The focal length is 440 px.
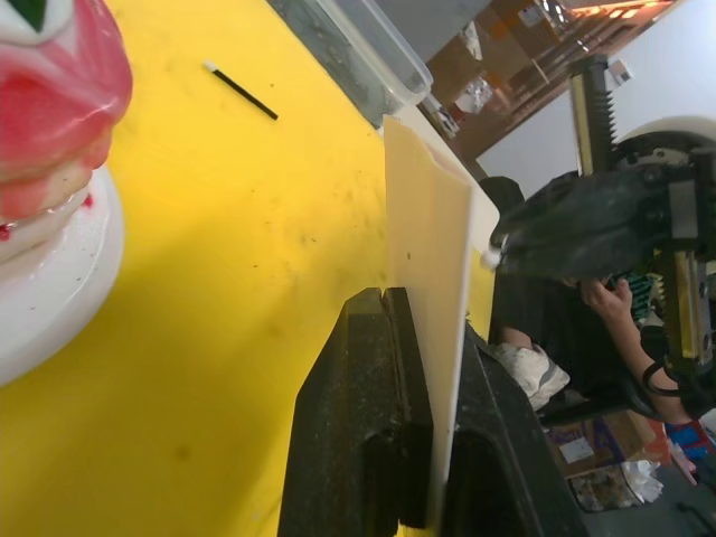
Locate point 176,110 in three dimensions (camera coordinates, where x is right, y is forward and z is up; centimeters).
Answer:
(-9.0, 21.5, 7.8)

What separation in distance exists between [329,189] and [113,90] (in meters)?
0.187

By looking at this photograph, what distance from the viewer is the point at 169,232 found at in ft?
0.569

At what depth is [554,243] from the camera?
0.408 feet

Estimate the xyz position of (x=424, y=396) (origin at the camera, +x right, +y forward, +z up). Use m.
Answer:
(0.009, 0.062, -0.018)

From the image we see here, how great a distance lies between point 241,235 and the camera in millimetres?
202

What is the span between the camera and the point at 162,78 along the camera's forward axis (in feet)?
0.723

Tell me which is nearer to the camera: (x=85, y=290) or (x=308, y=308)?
(x=85, y=290)

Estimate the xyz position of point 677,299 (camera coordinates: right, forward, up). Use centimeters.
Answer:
(11.3, 15.4, -1.1)

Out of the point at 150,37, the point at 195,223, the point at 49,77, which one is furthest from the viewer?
the point at 150,37

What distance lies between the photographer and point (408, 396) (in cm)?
6.2

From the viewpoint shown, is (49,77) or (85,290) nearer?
(49,77)

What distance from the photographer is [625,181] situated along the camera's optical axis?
141mm

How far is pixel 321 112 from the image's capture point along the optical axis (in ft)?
1.117

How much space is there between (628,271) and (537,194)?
0.145 ft

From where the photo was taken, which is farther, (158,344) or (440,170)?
(158,344)

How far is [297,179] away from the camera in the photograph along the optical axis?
26.3cm

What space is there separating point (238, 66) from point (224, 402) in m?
0.221

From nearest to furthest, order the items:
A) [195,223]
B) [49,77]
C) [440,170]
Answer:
[440,170], [49,77], [195,223]

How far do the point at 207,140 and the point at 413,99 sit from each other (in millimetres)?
228

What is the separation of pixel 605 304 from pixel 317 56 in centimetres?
80.8

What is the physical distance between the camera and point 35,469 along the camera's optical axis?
10.6 cm
